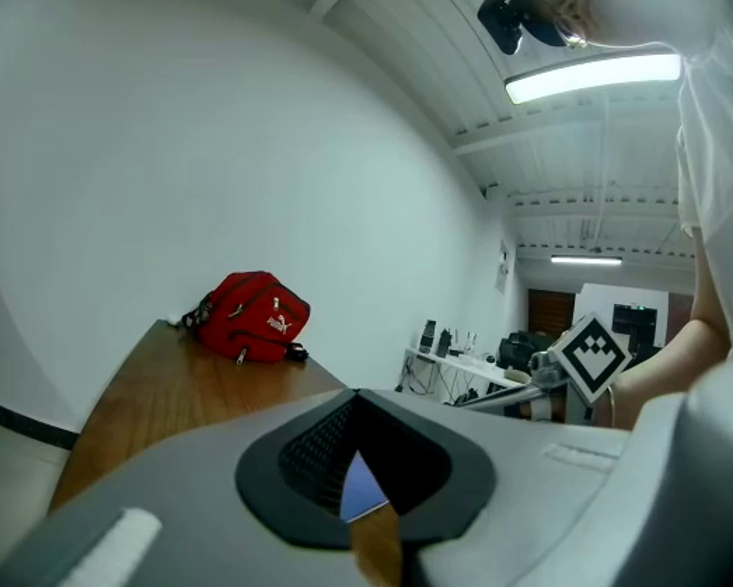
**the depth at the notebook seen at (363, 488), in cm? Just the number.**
24.4

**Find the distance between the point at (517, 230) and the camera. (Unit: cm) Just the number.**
335.6

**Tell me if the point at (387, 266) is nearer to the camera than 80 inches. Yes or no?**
Yes.

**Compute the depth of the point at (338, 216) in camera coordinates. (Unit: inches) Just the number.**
42.3

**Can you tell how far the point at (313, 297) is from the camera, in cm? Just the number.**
103.6

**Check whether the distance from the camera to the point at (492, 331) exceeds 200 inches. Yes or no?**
No.

